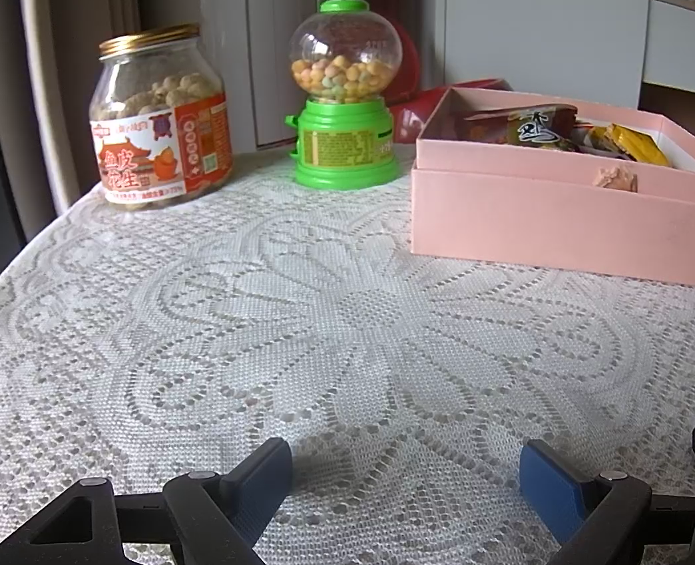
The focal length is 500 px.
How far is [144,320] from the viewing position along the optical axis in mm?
233

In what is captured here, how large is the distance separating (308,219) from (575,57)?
0.803 meters

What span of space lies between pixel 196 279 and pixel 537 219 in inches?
7.21

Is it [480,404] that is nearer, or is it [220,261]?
[480,404]

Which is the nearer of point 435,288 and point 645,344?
point 645,344

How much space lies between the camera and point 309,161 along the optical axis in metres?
0.376

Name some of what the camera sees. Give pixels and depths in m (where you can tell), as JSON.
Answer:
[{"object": "green candy dispenser", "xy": [345, 96], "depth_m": 0.351}, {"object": "pink box", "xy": [576, 219], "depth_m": 0.236}, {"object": "white lace cloth", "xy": [336, 325]}]

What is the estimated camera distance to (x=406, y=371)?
0.190 m

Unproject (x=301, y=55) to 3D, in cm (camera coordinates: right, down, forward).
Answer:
(-3.7, -16.7, 34.0)

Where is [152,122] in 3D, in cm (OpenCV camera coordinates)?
(-14.5, -11.9, 33.6)

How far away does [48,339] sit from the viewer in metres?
0.224

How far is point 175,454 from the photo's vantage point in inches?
6.25

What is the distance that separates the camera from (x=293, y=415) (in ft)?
0.566

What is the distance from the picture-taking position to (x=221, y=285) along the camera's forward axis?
0.845ft

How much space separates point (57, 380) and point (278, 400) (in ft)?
0.352

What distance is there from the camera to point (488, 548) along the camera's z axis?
0.397ft

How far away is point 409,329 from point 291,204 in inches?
6.58

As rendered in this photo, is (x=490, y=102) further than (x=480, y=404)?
Yes
